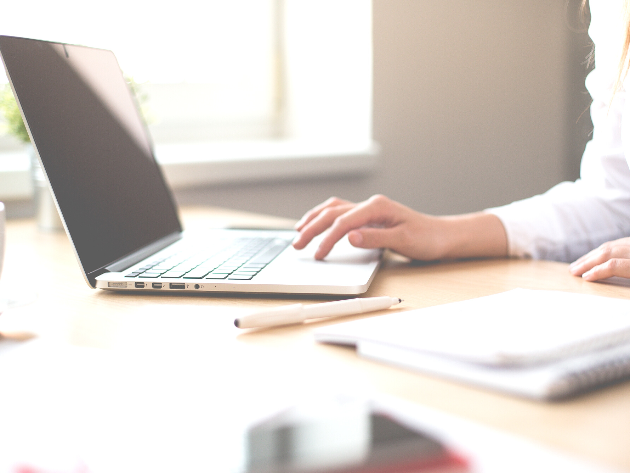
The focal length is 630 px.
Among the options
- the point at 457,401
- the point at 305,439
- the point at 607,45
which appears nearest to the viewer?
the point at 305,439

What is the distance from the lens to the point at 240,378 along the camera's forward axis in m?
0.41

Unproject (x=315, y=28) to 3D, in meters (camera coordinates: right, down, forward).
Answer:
(0.00, -0.59, 1.79)

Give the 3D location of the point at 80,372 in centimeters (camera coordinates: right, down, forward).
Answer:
(-16, 9, 43)

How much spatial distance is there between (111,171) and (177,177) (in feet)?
2.07

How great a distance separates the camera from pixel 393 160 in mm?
1734

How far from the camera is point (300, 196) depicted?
1.61m

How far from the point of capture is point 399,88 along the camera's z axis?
1703mm

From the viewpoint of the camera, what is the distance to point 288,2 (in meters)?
1.84

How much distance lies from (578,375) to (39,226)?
0.99 meters

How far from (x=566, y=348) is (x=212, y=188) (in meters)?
1.18

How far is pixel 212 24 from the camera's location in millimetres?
1764

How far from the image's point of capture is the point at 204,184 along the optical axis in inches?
57.3

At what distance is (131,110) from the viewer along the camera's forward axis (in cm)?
93

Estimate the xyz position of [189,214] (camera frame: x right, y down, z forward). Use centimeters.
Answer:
(-25, -4, 124)

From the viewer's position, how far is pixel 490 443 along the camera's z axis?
1.00 ft

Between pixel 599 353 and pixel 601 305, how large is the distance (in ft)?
0.46

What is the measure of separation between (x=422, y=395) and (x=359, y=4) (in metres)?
1.46

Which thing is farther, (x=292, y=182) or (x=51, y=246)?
(x=292, y=182)

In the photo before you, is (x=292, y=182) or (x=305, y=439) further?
(x=292, y=182)

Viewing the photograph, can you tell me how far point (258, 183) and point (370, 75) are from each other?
42cm

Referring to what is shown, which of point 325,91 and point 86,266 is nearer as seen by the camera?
point 86,266

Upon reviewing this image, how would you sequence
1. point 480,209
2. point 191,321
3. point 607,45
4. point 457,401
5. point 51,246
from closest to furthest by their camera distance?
point 457,401 < point 191,321 < point 607,45 < point 51,246 < point 480,209
